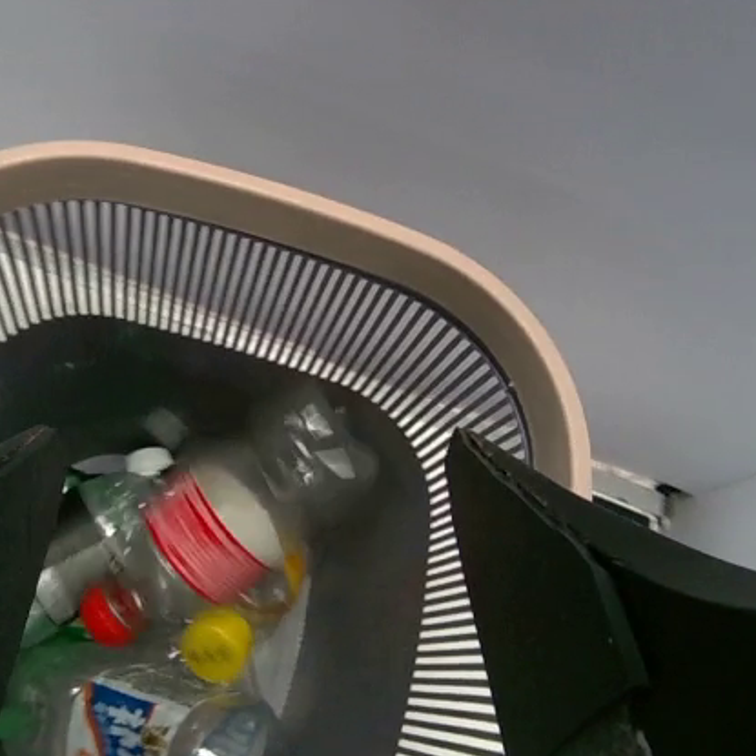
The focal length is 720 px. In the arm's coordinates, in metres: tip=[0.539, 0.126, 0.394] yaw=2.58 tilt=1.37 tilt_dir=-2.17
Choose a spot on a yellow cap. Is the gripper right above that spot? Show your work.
Yellow cap: at (217, 638)
Where the gripper would land: (189, 612)
Gap right in the image ≈ 0.014 m
Gap up in the image ≈ -0.013 m
Image right, in the arm's axes = (cos(yaw), sin(yaw)) = (cos(2.58), sin(2.58)) = (-0.846, 0.533)
Image up, in the arm's axes = (-sin(yaw), cos(yaw)) = (-0.533, -0.846)
Move = gap right × image right + gap up × image up = 0.014 × (-0.846, 0.533) + (-0.013) × (-0.533, -0.846) = (-0.005, 0.018) m
Target = tip + move = (0.539, 0.126) + (-0.005, 0.018) = (0.534, 0.144) m
Distance to move = √((-0.005)² + 0.018²) = 0.019 m
Lined up (within 0.02 m)? 0.019 < 0.02, so yes
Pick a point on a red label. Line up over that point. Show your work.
Red label: at (204, 554)
Where the gripper would land: (189, 612)
Gap right in the image ≈ 0.005 m
Gap up in the image ≈ 0.026 m
Image right, in the arm's axes = (cos(yaw), sin(yaw)) = (cos(2.58), sin(2.58)) = (-0.846, 0.533)
Image up, in the arm's axes = (-sin(yaw), cos(yaw)) = (-0.533, -0.846)
Move = gap right × image right + gap up × image up = 0.005 × (-0.846, 0.533) + 0.026 × (-0.533, -0.846) = (-0.018, -0.019) m
Target = tip + move = (0.539, 0.126) + (-0.018, -0.019) = (0.521, 0.107) m
Distance to move = √((-0.018)² + (-0.019)²) = 0.026 m
Already lined up (within 0.02 m)? 0.026 ≥ 0.02, so no
